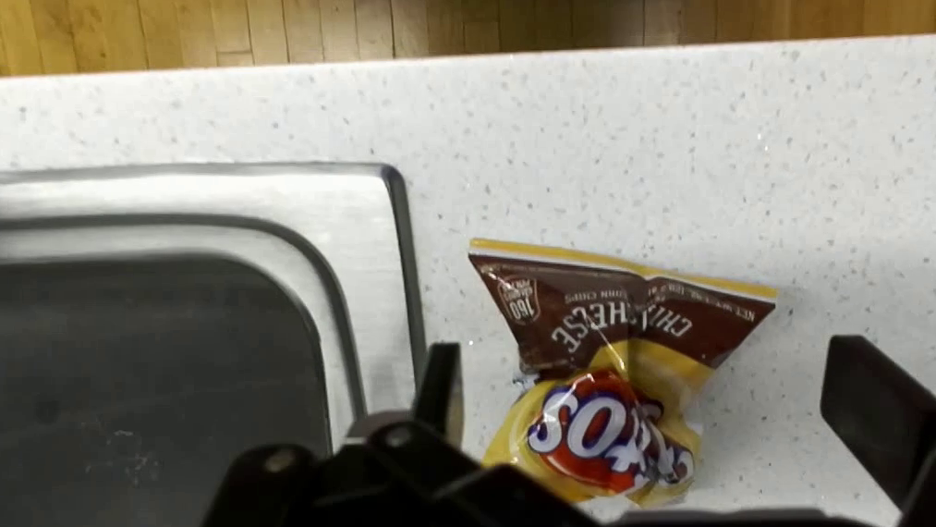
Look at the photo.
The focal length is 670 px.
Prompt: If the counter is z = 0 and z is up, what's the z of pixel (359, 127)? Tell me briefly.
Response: Pixel (359, 127) is 0.0 centimetres above the counter.

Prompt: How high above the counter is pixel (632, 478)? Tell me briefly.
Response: Pixel (632, 478) is 5.7 centimetres above the counter.

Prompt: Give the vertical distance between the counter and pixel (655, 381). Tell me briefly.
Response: Relative to the counter, the height of pixel (655, 381) is 4.4 centimetres.

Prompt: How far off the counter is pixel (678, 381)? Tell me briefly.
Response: Pixel (678, 381) is 4.3 centimetres above the counter.

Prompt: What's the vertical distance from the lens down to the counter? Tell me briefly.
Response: The camera is 29.7 centimetres above the counter.

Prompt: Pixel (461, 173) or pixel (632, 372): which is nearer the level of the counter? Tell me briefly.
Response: The one that's lower is pixel (461, 173).

